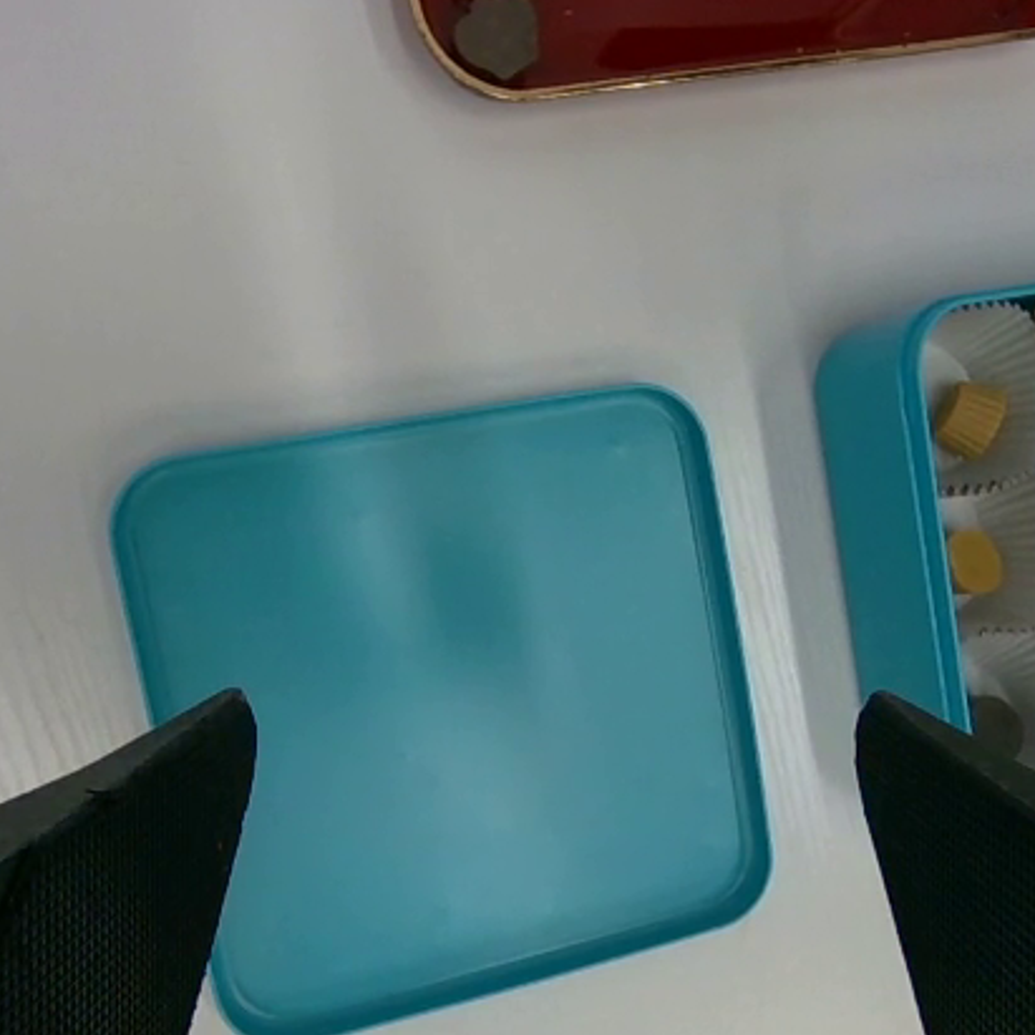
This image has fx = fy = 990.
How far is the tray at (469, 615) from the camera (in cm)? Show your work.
True span ≈ 18.6 cm
Edge pixels: (397, 425), (496, 988)
Apparent span = √((496 − 397)² + (988 − 425)²) = 572 px
Depth = focal length × true span ÷ apparent span = 990 × 18.6 ÷ 572 = 32.2 cm
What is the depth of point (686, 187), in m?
0.325
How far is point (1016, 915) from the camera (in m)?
0.098
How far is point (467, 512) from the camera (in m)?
0.314
